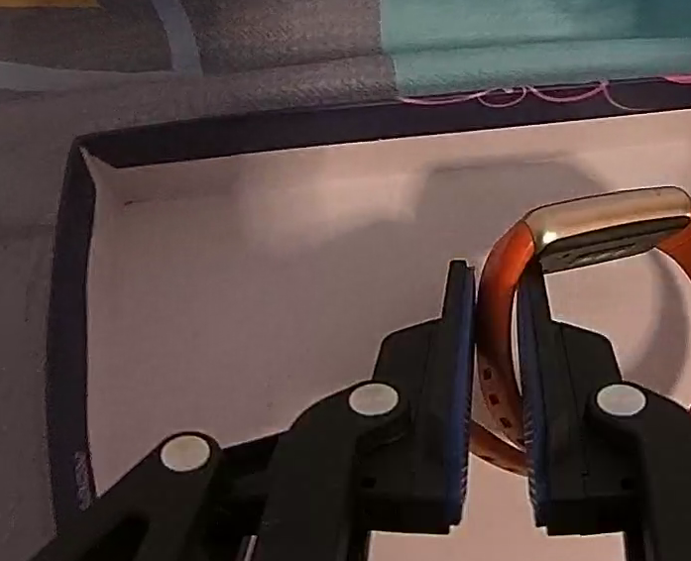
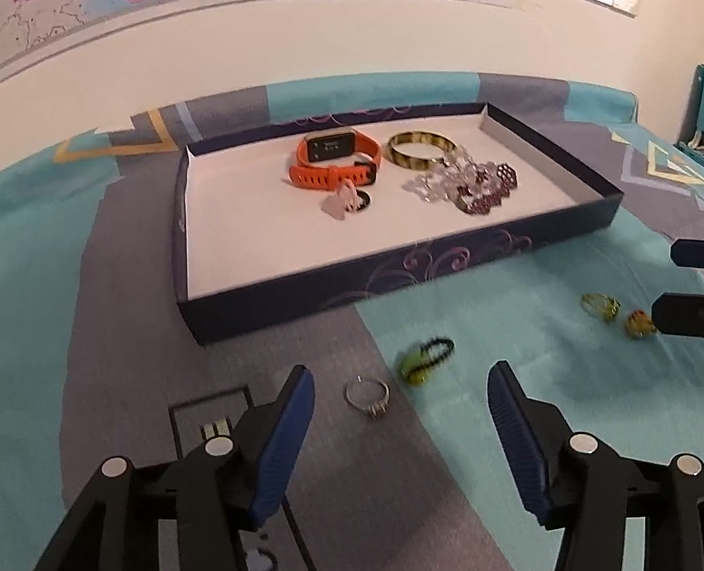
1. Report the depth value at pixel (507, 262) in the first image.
Around 4.4 in.
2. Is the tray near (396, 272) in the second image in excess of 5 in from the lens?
Yes.
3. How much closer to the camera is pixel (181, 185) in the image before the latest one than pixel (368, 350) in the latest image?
1.1 in.
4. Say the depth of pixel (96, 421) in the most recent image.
Around 5.6 in.
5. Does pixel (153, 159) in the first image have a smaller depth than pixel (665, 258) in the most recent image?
Yes.
